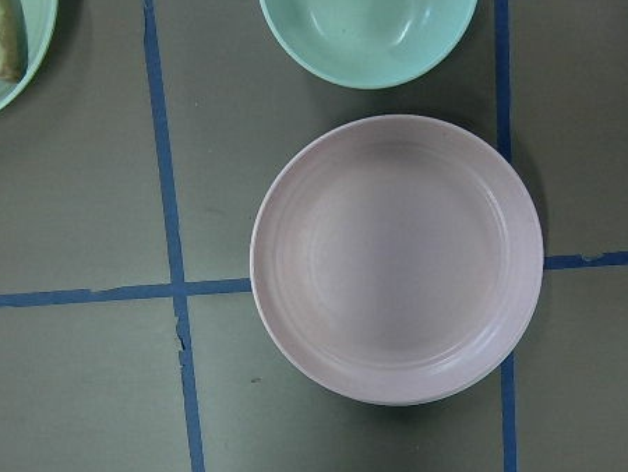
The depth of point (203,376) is 49.5 cm.
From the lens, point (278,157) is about 46.7 cm away.
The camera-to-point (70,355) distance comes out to 49.6 cm.
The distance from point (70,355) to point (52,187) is 12.4 cm.
